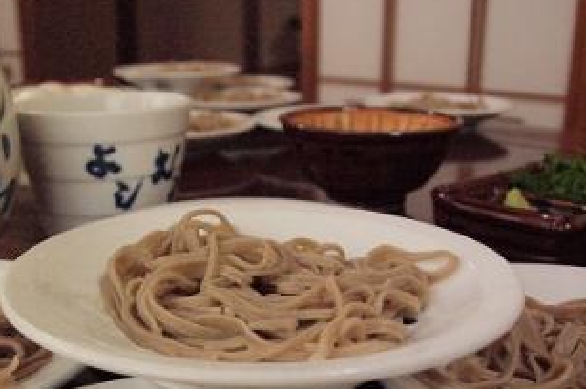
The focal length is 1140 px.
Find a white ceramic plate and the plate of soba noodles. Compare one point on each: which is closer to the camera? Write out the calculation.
White ceramic plate: pixel (98, 340), depth ≈ 31.9 cm
Plate of soba noodles: pixel (262, 298), depth ≈ 38.7 cm
Depths: 31.9 < 38.7
Closer: white ceramic plate
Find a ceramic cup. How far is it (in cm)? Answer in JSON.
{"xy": [100, 149], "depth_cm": 47.6}
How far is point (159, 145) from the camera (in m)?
0.49
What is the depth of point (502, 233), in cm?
46.6
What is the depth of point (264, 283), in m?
0.40
